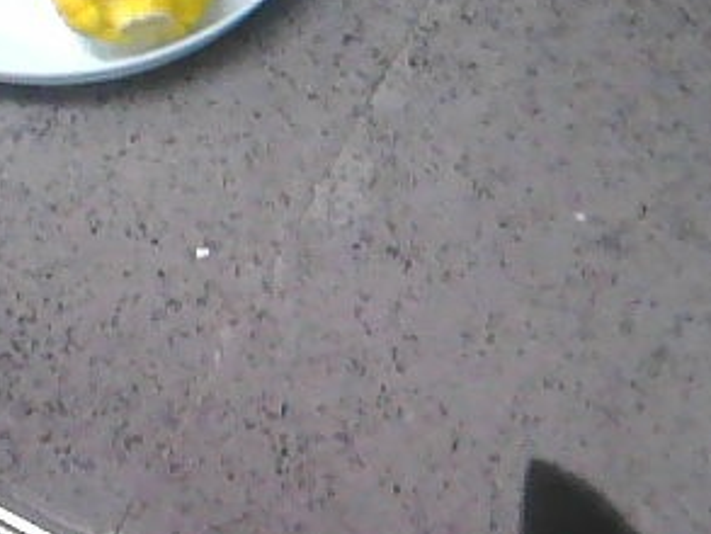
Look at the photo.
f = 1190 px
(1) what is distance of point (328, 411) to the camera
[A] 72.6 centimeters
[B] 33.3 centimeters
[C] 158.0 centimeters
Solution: [B] 33.3 centimeters
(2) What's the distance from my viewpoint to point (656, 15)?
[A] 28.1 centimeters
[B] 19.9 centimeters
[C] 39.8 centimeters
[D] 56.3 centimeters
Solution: [C] 39.8 centimeters
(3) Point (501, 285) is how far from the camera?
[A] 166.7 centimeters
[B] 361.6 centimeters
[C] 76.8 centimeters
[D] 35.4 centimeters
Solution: [D] 35.4 centimeters
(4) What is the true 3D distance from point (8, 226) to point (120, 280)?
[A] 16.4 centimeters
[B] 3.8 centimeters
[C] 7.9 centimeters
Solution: [B] 3.8 centimeters
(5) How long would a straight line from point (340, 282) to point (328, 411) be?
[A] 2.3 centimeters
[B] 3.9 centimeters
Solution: [B] 3.9 centimeters
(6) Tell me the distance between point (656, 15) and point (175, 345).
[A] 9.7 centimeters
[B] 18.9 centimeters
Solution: [B] 18.9 centimeters
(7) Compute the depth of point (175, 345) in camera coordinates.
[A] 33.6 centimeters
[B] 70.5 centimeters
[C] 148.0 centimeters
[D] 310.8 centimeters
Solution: [A] 33.6 centimeters
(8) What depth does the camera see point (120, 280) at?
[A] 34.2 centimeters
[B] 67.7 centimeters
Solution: [A] 34.2 centimeters
